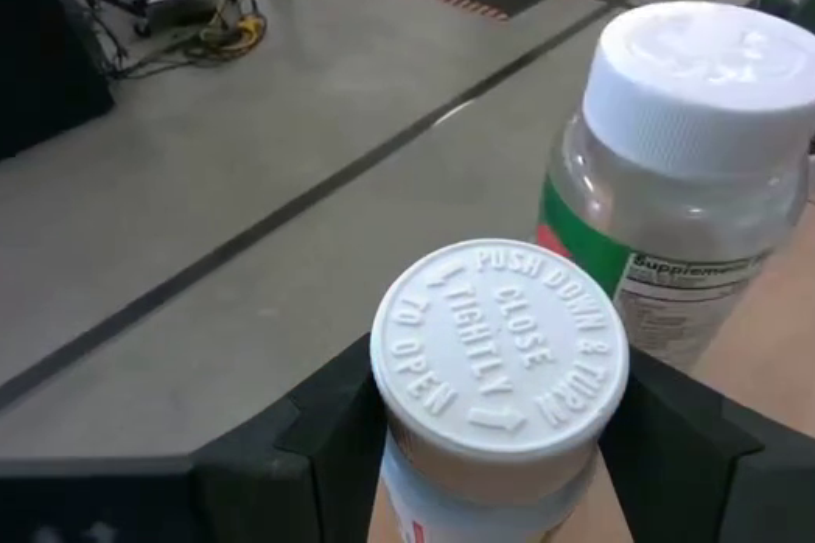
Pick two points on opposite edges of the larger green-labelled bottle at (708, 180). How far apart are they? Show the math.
Real size ~ 5.5 cm
Edges: (578, 107), (792, 228)
Size in the image = sqrt((792 - 578)**2 + (228 - 107)**2) = 246 px
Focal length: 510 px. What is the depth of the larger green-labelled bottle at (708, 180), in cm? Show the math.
Depth = focal length * real size / size in the image = 510 * 5.5 / 246 = 11.4 cm
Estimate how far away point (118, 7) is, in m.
2.635
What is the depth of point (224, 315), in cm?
139.2
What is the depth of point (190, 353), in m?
1.313
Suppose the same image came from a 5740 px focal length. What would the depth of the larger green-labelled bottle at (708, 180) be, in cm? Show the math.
Depth = focal length * real size / size in the image = 5740 * 5.5 / 246 = 128.3 cm
